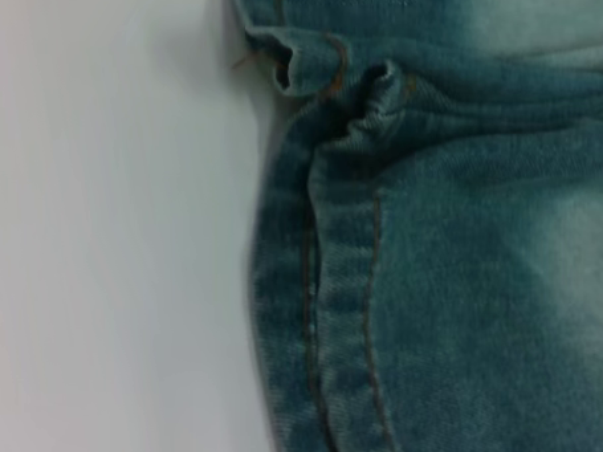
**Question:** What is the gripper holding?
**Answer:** No gripper is visible in the photo, so nothing can be seen being held.

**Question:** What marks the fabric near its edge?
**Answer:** Lines of orange-brown stitching

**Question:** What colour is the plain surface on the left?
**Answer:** It is a pale greyish white.

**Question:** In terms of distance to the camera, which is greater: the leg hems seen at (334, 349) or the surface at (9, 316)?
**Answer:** The leg hems seen at (334, 349) is more distant.

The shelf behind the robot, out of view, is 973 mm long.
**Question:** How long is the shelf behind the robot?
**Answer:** 973 mm

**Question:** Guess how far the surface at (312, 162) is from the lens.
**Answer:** I'd say 21.3 cm.

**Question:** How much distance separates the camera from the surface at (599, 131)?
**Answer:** 23.9 cm or so.

